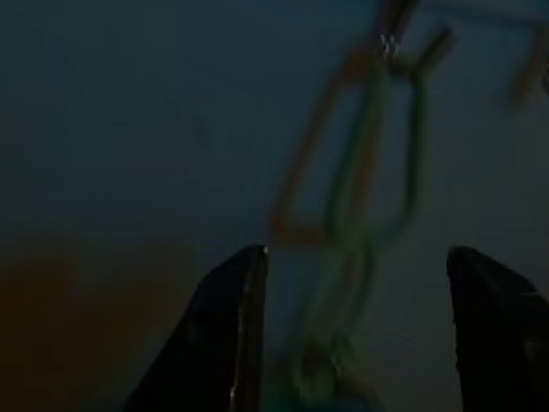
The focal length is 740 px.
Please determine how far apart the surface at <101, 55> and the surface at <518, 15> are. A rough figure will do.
Best guess: 9 centimetres.
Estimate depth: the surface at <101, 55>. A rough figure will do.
It's about 13 centimetres away.
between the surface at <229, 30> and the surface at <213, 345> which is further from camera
The surface at <229, 30> is the more distant one.
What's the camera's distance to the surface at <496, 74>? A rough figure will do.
Close to 16 centimetres.
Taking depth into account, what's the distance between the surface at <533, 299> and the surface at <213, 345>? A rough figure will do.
About 4 centimetres, straight-line.
